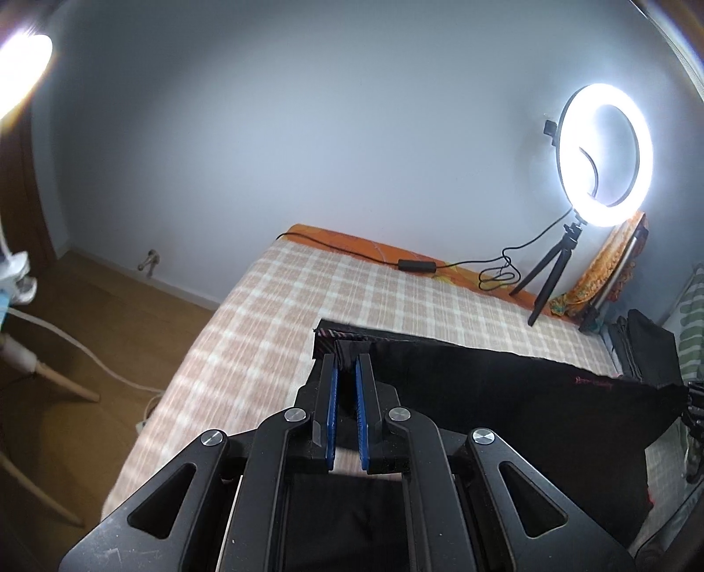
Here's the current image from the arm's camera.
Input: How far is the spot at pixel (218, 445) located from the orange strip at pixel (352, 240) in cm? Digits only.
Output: 47.3
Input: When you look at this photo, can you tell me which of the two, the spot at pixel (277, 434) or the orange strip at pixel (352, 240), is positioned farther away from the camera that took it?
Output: orange strip at pixel (352, 240)
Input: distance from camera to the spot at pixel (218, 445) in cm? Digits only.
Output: 6.4
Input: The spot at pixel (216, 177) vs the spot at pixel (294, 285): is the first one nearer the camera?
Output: No
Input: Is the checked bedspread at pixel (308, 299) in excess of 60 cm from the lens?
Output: No
